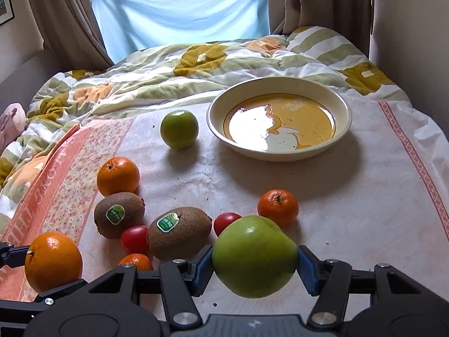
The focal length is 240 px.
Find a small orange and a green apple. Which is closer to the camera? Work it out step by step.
Small orange: at (119, 174), depth ≈ 25.3 cm
Green apple: at (254, 259), depth ≈ 11.5 cm
Depths: 11.5 < 25.3
Closer to the camera: green apple
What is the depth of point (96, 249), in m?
0.23
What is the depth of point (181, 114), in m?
0.30
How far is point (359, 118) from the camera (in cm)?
34.1
